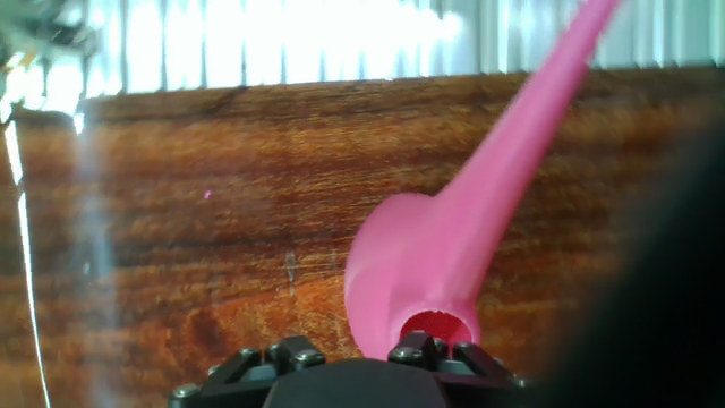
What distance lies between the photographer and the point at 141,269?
521mm

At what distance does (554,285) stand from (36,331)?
0.530 meters

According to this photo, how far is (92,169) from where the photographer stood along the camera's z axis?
0.519 meters

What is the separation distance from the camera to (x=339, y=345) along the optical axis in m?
0.526

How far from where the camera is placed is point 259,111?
1.705 ft

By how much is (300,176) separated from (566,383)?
34.7 cm

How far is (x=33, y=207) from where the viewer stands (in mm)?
519

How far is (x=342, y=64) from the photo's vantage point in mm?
521

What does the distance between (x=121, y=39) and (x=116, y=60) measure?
2.2 cm

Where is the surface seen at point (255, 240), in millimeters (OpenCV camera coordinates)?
(-113, 42, 522)

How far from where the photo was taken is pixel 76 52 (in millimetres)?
517

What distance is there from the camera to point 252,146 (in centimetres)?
52.0

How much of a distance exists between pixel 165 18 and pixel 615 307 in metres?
0.544

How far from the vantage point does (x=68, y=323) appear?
52.1cm

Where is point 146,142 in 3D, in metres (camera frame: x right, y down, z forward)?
(-0.222, -0.058, 0.519)

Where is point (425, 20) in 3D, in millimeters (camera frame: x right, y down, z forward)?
(60, -181, 521)

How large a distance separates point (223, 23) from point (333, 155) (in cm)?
17.3

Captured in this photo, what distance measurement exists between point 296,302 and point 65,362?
0.794 ft
